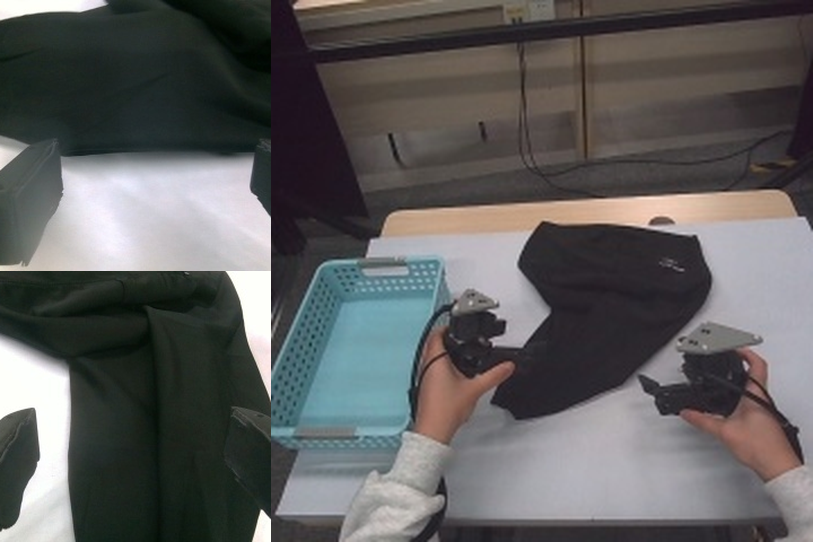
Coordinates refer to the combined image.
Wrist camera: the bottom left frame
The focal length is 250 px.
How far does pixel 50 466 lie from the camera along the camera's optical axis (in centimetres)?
14.8

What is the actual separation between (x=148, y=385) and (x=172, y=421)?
0.038 m

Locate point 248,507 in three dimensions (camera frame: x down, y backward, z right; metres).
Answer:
(0.068, -0.172, 0.075)

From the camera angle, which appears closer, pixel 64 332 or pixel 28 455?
pixel 28 455

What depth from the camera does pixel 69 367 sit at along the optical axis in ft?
0.633

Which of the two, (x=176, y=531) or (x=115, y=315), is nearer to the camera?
(x=176, y=531)

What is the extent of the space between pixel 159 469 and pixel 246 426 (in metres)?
0.088

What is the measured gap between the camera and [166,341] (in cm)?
21.0

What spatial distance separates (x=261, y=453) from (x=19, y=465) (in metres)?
0.079

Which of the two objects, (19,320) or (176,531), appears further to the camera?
(19,320)

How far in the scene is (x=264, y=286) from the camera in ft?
1.270

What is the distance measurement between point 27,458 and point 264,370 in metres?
0.256

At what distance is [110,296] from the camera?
0.213 metres

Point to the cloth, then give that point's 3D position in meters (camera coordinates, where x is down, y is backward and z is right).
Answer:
(139, 441), at (0.024, -0.175, 0.002)

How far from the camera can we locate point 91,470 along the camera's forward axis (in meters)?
0.153

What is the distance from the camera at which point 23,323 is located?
0.593ft

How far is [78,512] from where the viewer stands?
0.138 meters

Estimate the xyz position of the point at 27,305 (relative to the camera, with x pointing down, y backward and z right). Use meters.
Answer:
(-0.084, -0.194, -0.090)
